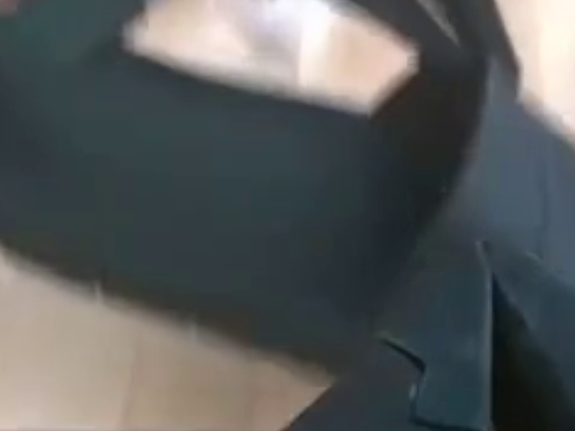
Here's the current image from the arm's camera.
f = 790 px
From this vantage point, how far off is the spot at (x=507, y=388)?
Somewhere near 0.088m.
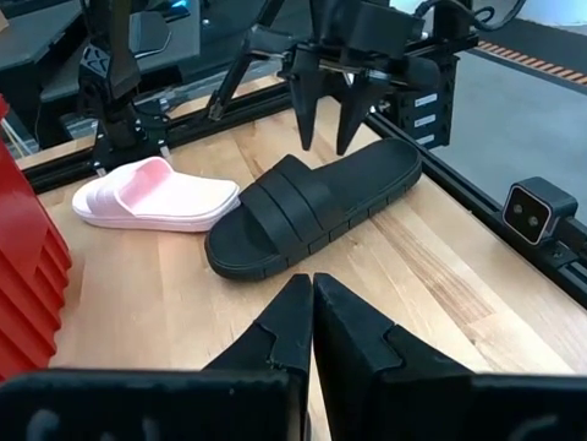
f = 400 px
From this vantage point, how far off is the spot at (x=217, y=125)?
Somewhere near 0.672m.
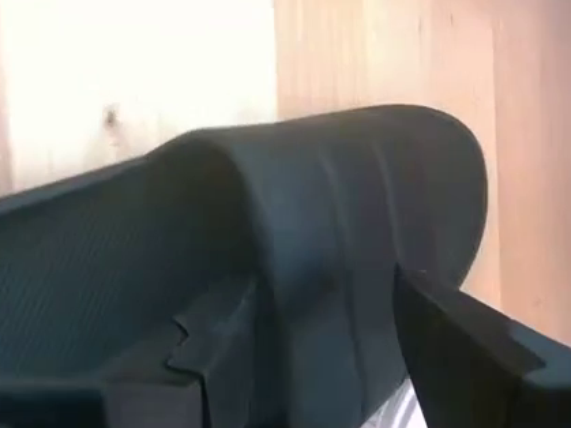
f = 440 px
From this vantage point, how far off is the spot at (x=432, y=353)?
Somewhere near 0.093m.
